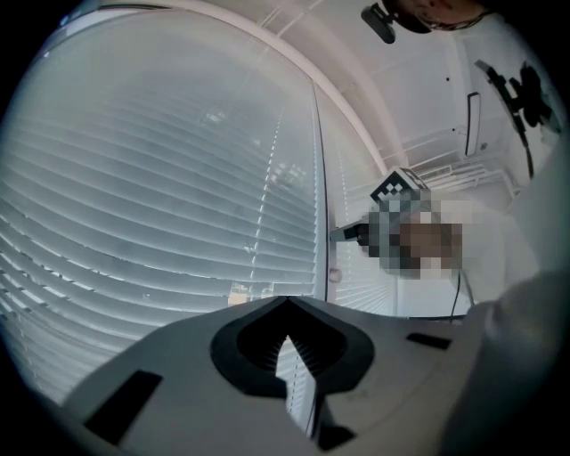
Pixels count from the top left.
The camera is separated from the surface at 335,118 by 25.9 inches.
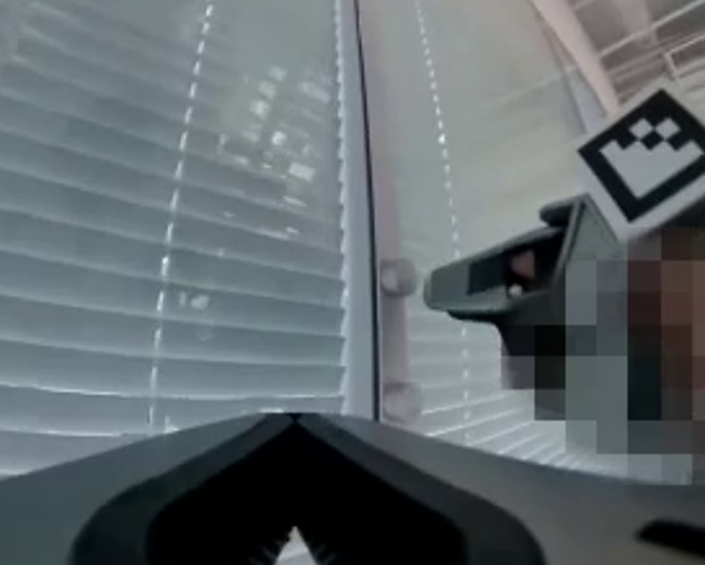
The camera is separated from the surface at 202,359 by 9.5 inches.
